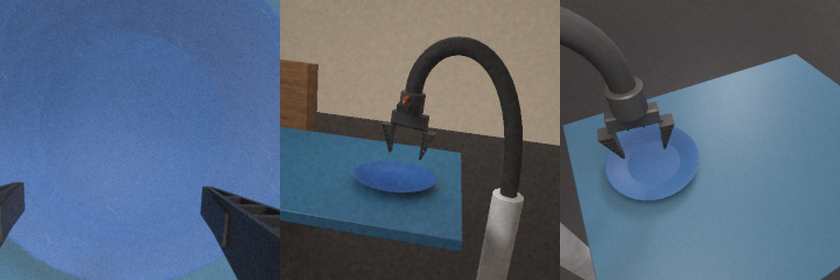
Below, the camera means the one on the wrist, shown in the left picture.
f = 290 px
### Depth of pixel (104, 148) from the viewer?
Approximately 23 cm.

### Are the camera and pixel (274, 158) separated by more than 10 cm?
Yes.

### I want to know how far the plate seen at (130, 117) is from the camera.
Approximately 23 cm.

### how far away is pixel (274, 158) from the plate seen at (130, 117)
Approximately 11 cm.

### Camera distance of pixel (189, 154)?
Approximately 24 cm.

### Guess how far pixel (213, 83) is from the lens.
Approximately 23 cm.

